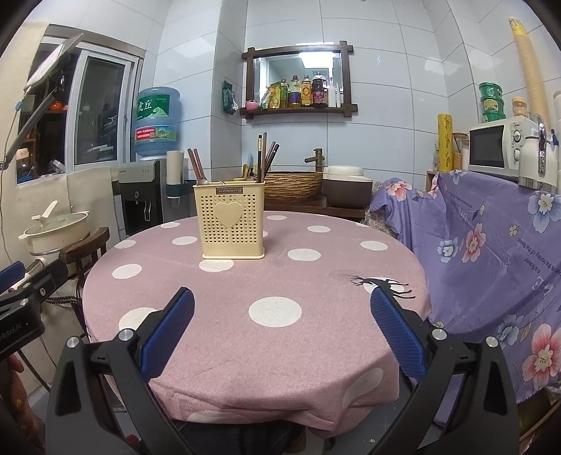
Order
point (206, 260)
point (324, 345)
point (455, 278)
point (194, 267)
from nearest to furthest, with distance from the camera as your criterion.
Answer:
point (324, 345) < point (194, 267) < point (206, 260) < point (455, 278)

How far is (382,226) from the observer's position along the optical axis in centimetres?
91.7

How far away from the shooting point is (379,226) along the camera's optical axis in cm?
92.3

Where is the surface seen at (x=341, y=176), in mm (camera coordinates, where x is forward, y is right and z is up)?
(899, 260, 220)

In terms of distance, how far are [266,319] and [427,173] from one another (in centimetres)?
143.6

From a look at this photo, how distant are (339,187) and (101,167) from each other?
124.0 cm

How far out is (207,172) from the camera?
3.749ft

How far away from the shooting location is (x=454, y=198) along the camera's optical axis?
830mm

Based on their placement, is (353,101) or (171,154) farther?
(353,101)

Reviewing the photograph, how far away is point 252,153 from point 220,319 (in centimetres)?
135.7

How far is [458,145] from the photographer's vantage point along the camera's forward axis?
2.973 feet

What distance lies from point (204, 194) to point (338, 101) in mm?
1164

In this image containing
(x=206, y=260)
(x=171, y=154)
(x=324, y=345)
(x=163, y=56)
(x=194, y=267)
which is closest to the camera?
(x=324, y=345)

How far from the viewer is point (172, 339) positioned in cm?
7.9

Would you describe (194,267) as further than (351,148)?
No

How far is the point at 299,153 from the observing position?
1.386 metres

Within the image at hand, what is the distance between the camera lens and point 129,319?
0.236 metres

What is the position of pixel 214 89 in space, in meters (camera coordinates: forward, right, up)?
(1.023, -0.375, 0.778)

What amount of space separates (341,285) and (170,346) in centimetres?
31.0

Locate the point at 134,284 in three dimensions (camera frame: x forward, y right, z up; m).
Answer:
(0.324, -0.263, -0.104)

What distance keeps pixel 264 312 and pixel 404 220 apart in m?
0.793

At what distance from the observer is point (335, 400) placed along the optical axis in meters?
0.165

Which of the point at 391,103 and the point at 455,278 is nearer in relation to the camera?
the point at 455,278
